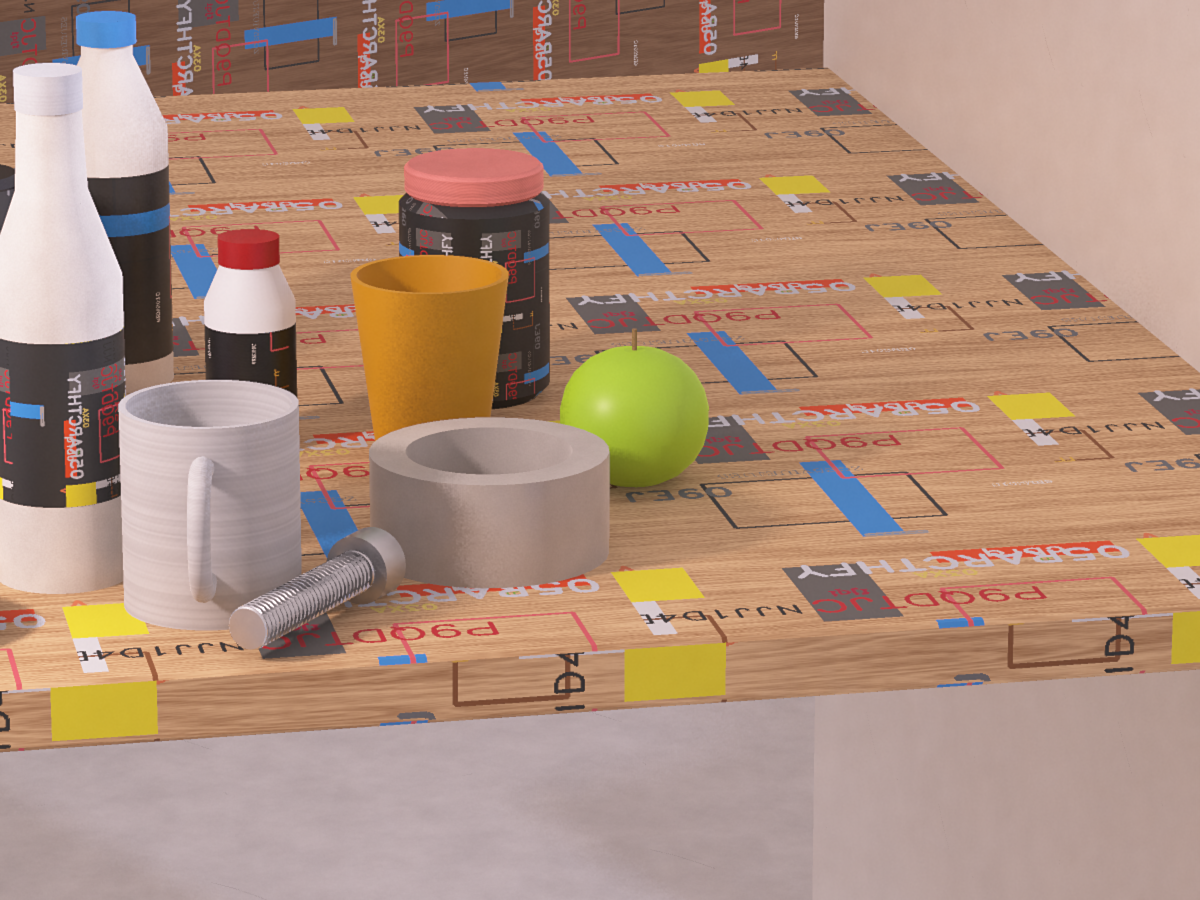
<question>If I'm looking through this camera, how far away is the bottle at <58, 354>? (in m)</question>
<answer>Its depth is about 2.15 m.</answer>
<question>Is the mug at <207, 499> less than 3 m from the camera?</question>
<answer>Yes</answer>
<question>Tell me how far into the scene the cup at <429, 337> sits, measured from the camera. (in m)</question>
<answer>About 2.35 m.</answer>
